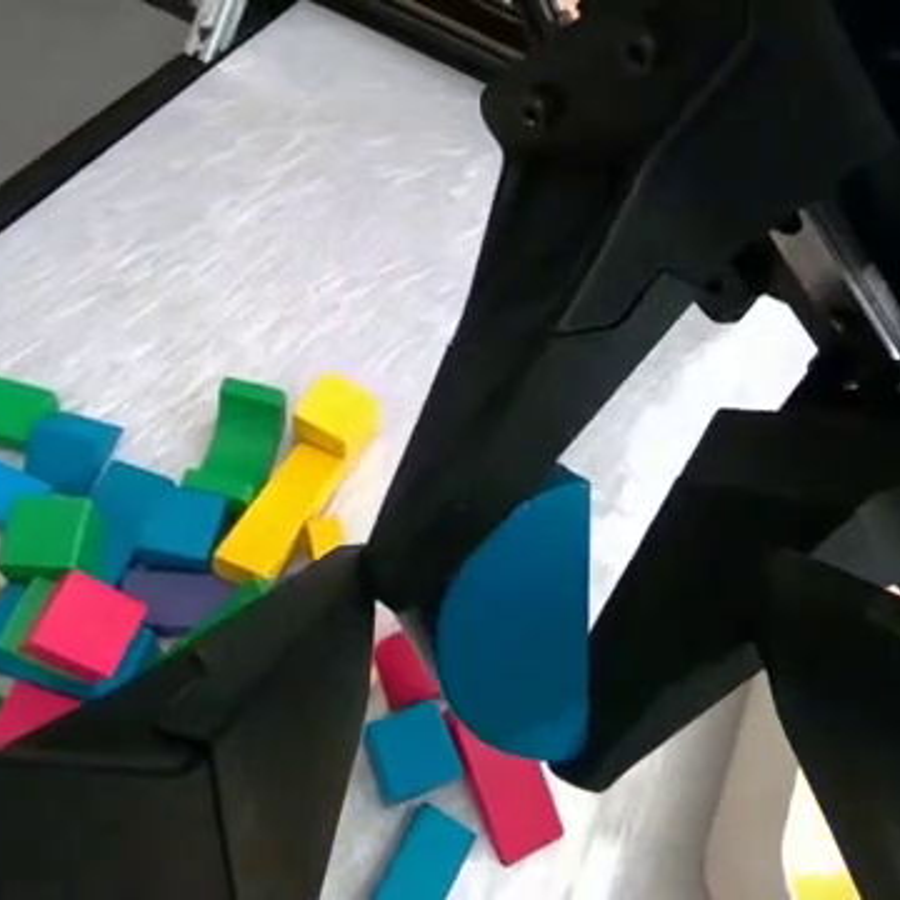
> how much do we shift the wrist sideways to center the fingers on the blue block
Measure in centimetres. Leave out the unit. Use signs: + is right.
-0.6
